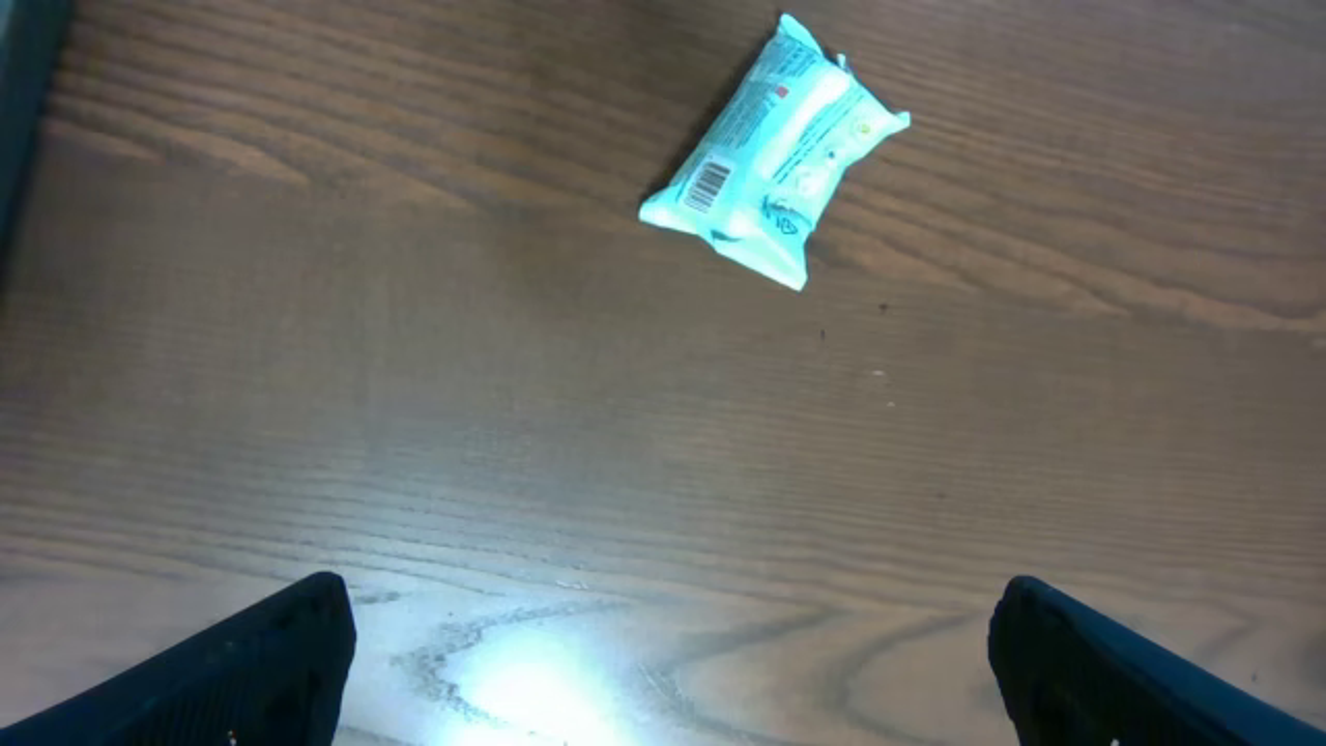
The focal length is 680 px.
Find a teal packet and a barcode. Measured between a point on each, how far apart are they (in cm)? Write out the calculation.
Teal packet: pixel (802, 123), depth ≈ 31.8 cm
Barcode: pixel (715, 173), depth ≈ 30.8 cm
Difference across the image ≈ 5.0 cm
Depth difference = 31.8 − 30.8 = 1.0 cm
Straight-line distance = √(difference across the image² + depth difference²) = √(5.0² + 1.0²) = 5.1 cm
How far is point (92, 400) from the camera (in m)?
0.285
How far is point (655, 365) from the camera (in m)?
0.337
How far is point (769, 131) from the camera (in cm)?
31.4
